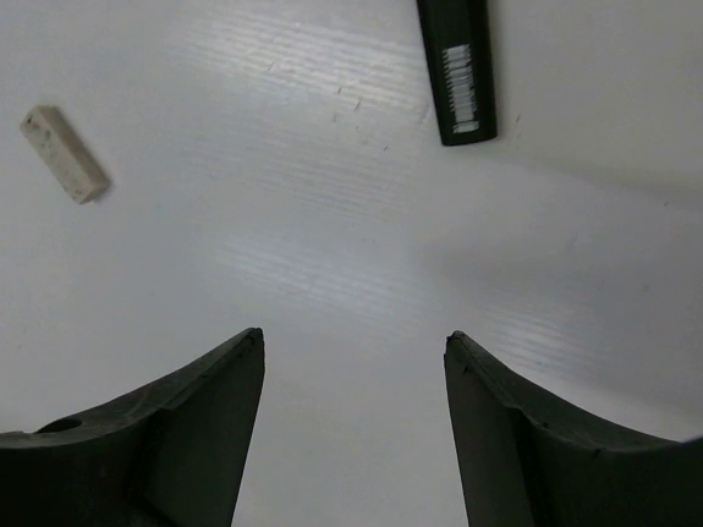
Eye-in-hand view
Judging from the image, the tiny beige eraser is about 6 cm long.
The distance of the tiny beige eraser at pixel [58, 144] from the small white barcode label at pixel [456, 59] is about 22 cm.
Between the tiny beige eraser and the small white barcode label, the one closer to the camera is the small white barcode label.
